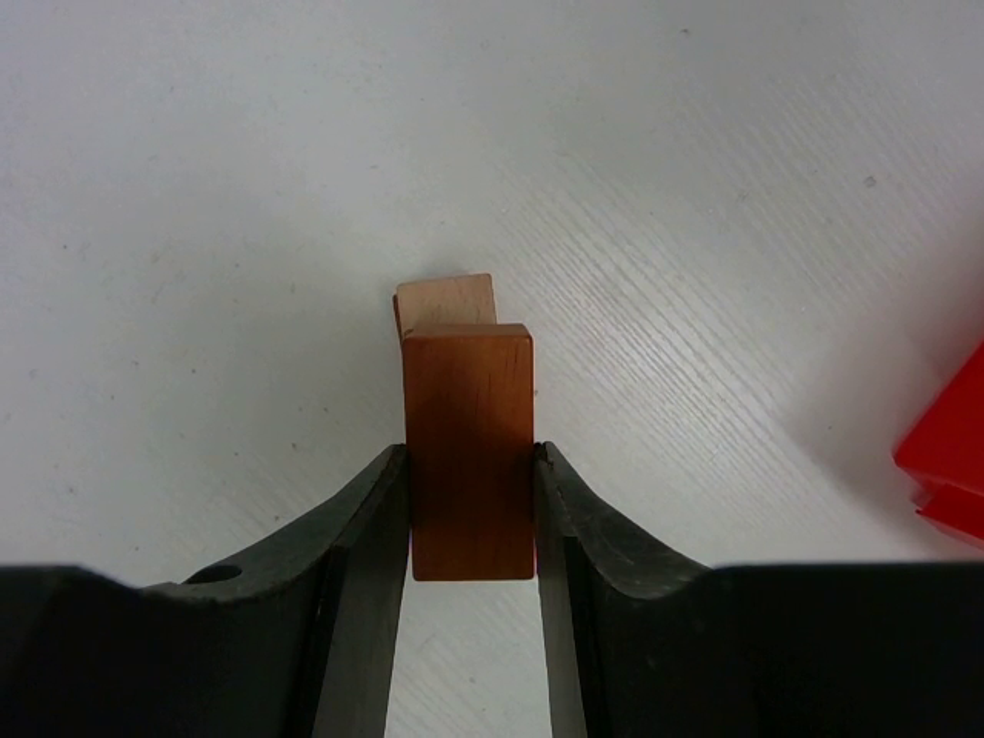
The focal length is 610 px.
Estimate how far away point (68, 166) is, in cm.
21.2
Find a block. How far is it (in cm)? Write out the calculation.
Pixel: (455, 299)
Edge pixels: (395, 311), (493, 297)
Size in the image = √((493 - 395)² + (311 - 297)²) = 99 px
Physical size ≈ 3.1 cm
Depth = focal length · physical size / size in the image = 610 · 3.1 / 99 = 19.1 cm
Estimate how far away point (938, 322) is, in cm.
22.2
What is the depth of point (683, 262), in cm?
21.8
